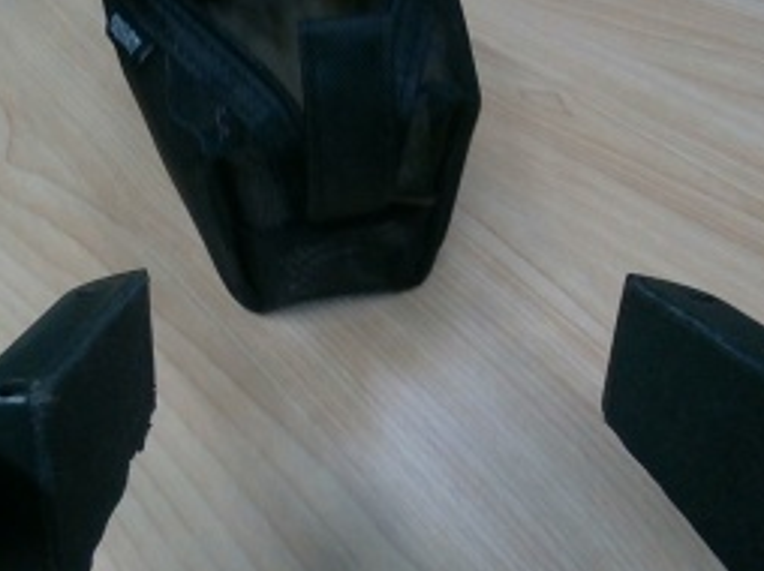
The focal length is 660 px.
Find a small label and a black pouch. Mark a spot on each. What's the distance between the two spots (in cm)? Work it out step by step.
Small label: at (127, 37), depth ≈ 15.8 cm
Black pouch: at (233, 79), depth ≈ 14.4 cm
Offset in the image plane ≈ 3.1 cm
Depth offset = 15.8 − 14.4 = 1.4 cm
Distance = √(offset in the image plane² + depth offset²) = √(3.1² + 1.4²) = 3.4 cm
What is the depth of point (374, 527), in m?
0.147
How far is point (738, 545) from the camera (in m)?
0.075
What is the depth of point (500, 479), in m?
0.153
